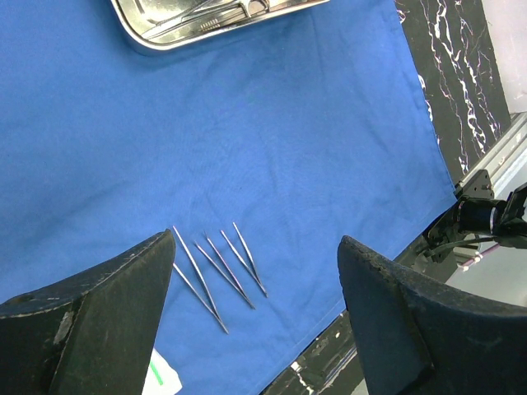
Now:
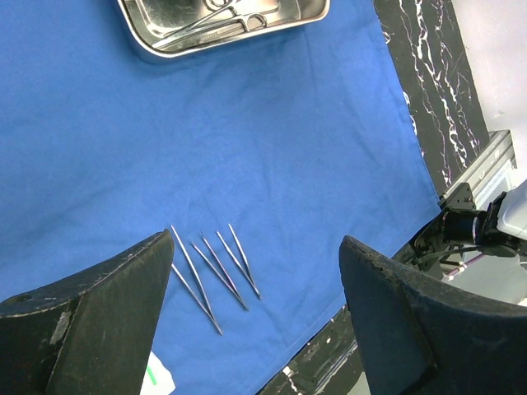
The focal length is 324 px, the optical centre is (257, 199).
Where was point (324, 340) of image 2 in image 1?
[332, 334]
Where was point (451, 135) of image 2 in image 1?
[470, 119]
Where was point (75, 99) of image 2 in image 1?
[68, 99]
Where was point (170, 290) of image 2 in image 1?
[172, 290]
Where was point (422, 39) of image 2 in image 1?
[441, 15]
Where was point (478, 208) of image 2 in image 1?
[496, 196]
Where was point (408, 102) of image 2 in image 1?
[423, 86]
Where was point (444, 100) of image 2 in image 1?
[462, 82]
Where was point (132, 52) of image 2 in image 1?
[126, 44]
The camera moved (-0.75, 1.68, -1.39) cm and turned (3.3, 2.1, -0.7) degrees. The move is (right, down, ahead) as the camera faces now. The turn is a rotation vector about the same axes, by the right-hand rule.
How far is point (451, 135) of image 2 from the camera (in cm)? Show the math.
In image 1: (470, 119)
Lens distortion: small
With the camera's turn undone = (470, 119) rotated by (-3.3, -2.1, 0.7) degrees = (452, 143)
Disparity in y = 143 - 135 = 8 px, too small to triangulate
Depth by eye: about 59.7 cm
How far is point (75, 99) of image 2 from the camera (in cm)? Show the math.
In image 1: (68, 99)
Lens distortion: small
With the camera's turn undone = (68, 99) rotated by (-3.3, -2.1, 0.7) degrees = (56, 115)
Disparity in x = 56 - 75 = -19 px
Pixels from centre = 56 - 257 = -201 px
Depth = (focal length * move right - pixels from centre * move ahead) / disparity = (324 * (-0.75) - (-201) * (-1.39)) / (-19) = (-243 - 279.39) / (-19) = -522.39 / (-19) = 27.5 cm
